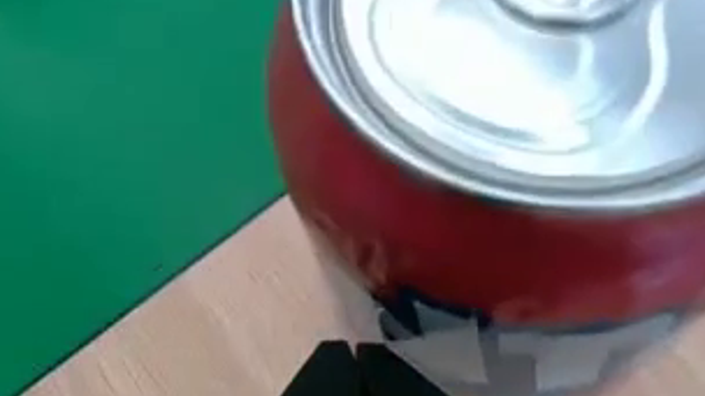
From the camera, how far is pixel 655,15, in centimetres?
9 centimetres
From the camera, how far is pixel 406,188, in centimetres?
9 centimetres
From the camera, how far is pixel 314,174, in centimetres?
10 centimetres
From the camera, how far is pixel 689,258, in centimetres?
9 centimetres
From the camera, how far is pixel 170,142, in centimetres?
26 centimetres
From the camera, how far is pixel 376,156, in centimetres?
9 centimetres
